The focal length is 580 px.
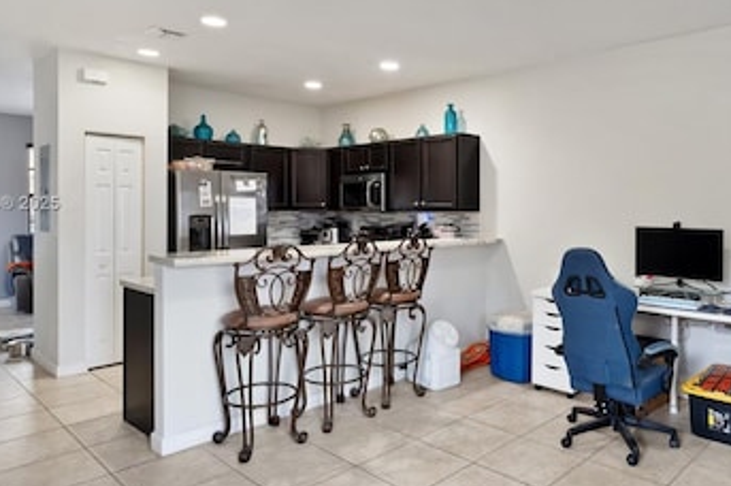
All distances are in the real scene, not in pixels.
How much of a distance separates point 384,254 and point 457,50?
1.75m

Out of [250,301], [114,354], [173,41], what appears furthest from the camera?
[114,354]

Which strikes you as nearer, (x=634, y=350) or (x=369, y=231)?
(x=634, y=350)

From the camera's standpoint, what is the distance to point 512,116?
5.11 meters

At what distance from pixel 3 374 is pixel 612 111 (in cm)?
543

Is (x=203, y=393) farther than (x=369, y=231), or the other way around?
(x=369, y=231)

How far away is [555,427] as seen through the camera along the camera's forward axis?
3.62 meters

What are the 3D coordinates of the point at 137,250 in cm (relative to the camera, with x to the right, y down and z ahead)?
(-192, 4, 559)

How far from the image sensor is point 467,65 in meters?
4.96

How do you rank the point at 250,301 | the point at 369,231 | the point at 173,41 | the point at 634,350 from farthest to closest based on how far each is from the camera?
the point at 369,231 → the point at 173,41 → the point at 250,301 → the point at 634,350

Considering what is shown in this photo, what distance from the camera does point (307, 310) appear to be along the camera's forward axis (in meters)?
3.87

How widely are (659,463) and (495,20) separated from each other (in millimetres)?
2884

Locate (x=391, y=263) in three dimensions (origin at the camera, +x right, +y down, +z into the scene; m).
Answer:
(0.22, 0.13, 4.22)

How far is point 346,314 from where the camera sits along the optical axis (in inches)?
152

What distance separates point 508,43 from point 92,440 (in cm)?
380

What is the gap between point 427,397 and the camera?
436 cm

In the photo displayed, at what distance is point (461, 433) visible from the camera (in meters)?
3.62

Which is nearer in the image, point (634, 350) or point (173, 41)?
point (634, 350)

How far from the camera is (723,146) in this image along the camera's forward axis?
3.62 meters

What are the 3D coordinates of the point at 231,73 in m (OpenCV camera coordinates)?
(-1.20, -1.61, 5.69)

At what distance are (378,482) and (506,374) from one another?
192cm

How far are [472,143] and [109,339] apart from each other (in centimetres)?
360

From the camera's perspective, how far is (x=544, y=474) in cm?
302
